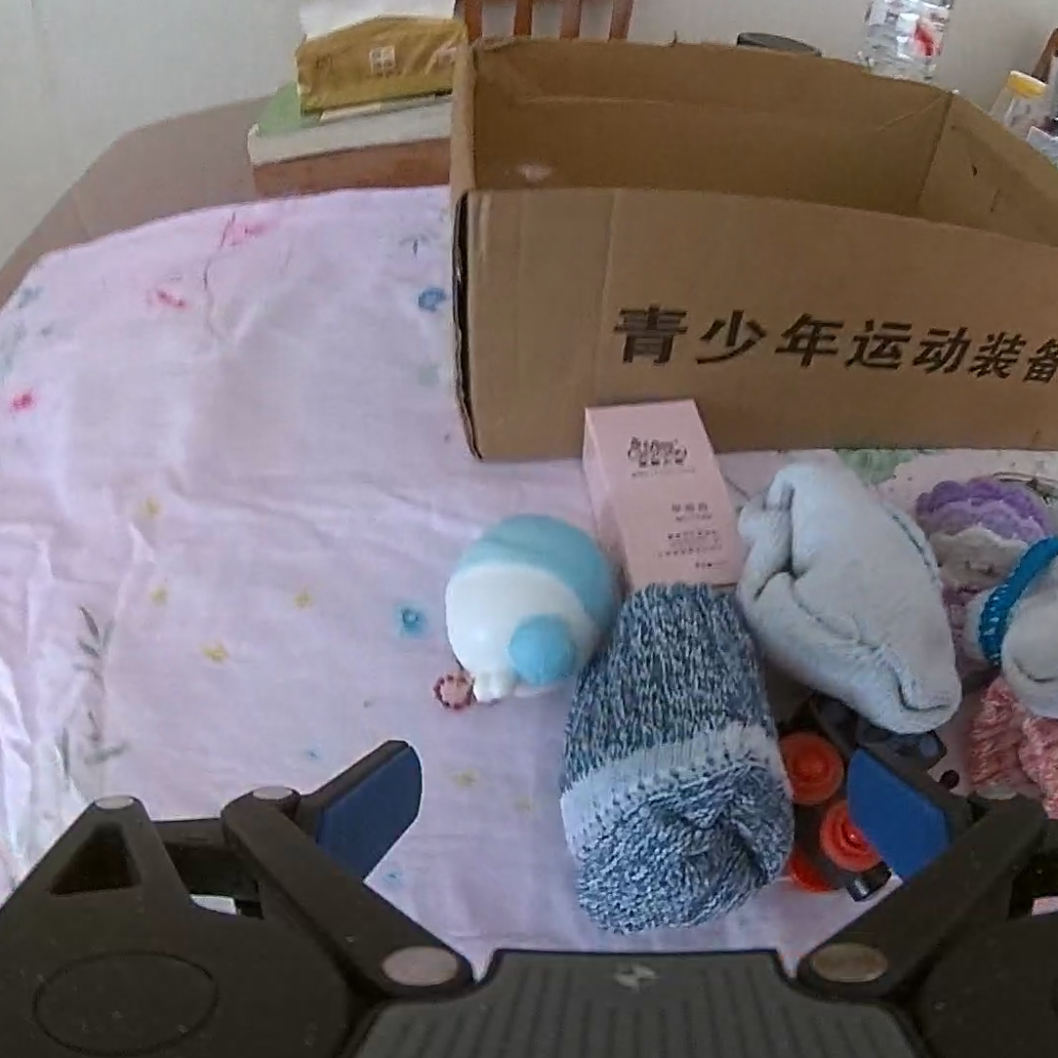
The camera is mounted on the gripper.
Q: After the wrist spins the camera 180 degrees about its viewing axis, where does the cardboard box at pixel (819, 251) appear, right or left?
A: left
Q: Should a rope on the cardboard box at pixel (819, 251) be pulled leftwards to centre it in the frame?
A: yes
